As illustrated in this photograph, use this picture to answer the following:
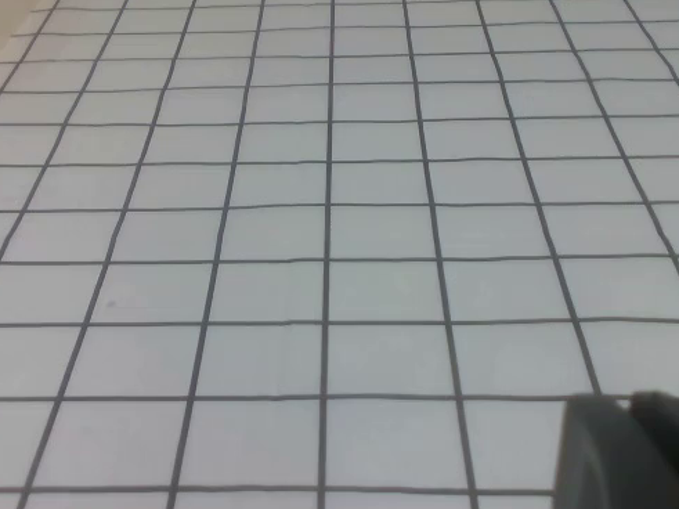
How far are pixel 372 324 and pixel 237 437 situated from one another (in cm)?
7.4

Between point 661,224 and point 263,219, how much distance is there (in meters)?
0.175

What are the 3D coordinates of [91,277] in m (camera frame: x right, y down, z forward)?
(-0.105, 0.010, 0.351)

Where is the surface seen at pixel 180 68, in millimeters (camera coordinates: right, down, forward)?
(-95, -112, 505)

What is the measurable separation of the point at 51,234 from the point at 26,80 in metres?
0.163

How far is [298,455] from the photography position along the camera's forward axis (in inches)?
10.82

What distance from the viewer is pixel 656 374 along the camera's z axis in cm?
30.2

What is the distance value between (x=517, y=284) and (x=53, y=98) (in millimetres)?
290

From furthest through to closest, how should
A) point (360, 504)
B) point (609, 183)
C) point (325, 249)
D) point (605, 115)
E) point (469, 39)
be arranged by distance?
point (469, 39), point (605, 115), point (609, 183), point (325, 249), point (360, 504)

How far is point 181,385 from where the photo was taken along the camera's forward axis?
0.987ft

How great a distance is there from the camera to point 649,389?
297mm

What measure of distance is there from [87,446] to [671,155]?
0.303m

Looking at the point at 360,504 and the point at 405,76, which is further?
the point at 405,76

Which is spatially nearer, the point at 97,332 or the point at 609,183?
the point at 97,332

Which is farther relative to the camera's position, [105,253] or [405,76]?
[405,76]

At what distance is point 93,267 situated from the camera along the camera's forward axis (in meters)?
0.356

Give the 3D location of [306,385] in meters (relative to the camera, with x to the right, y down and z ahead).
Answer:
(-0.012, 0.047, 0.300)

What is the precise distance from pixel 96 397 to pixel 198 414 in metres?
0.039

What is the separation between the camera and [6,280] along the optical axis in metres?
0.350

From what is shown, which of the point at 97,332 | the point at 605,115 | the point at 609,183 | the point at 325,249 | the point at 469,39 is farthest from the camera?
the point at 469,39

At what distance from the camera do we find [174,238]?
0.371m

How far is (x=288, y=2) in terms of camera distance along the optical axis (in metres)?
0.580

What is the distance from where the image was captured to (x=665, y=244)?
362mm
